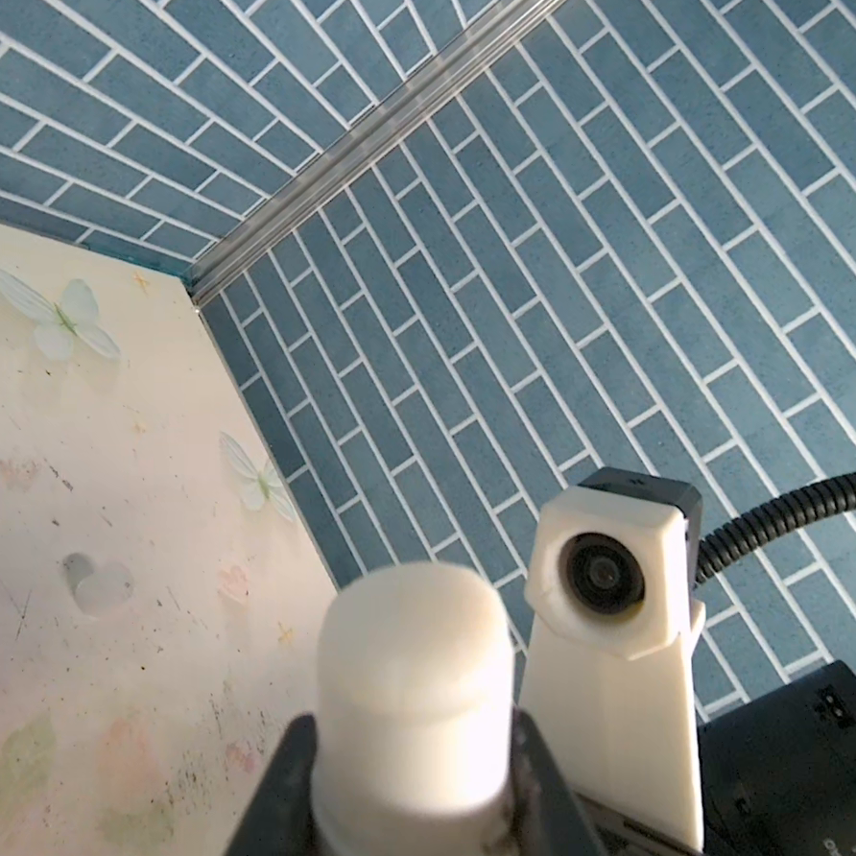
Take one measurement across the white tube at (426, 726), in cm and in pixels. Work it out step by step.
Real span ≈ 2.1 cm
Edge pixels: (317, 726), (510, 727)
Span in pixels = √((510 - 317)² + (727 - 726)²) = 193 px
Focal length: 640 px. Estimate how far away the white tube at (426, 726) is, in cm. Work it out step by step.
Distance = focal length · real span / span in pixels = 640 · 2.1 / 193 = 7.0 cm
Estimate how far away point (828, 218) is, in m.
0.61
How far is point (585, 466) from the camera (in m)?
0.67
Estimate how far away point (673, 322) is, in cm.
64.9
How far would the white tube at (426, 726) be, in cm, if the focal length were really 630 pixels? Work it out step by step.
Distance = focal length · real span / span in pixels = 630 · 2.1 / 193 = 6.9 cm
